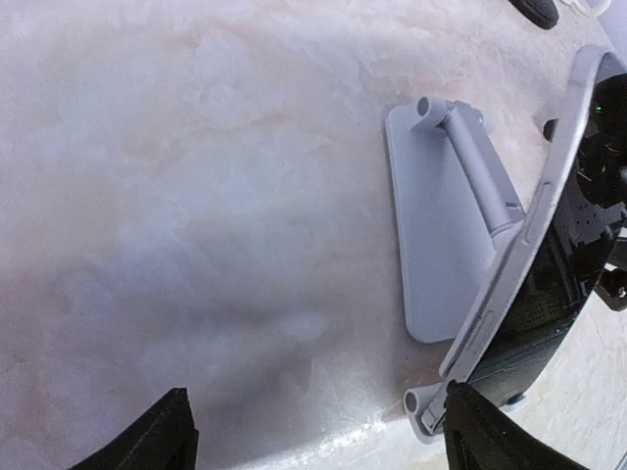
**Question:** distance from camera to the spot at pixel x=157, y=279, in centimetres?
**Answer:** In this image, the depth of the spot at pixel x=157, y=279 is roughly 11.5 cm.

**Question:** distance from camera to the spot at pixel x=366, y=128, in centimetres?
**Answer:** In this image, the depth of the spot at pixel x=366, y=128 is roughly 15.6 cm.

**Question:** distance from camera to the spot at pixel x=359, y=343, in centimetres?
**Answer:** In this image, the depth of the spot at pixel x=359, y=343 is roughly 13.5 cm.

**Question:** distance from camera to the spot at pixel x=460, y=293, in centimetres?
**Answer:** In this image, the depth of the spot at pixel x=460, y=293 is roughly 15.7 cm.

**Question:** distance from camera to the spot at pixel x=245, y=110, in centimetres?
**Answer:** In this image, the depth of the spot at pixel x=245, y=110 is roughly 13.8 cm.

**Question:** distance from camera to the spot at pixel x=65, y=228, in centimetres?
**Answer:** In this image, the depth of the spot at pixel x=65, y=228 is roughly 10.6 cm.

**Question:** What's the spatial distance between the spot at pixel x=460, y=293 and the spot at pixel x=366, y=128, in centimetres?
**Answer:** The Euclidean distance from the spot at pixel x=460, y=293 to the spot at pixel x=366, y=128 measures 9.1 cm.

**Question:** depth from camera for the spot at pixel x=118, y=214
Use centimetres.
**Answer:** By my estimate, the spot at pixel x=118, y=214 is 11.4 cm from the camera.

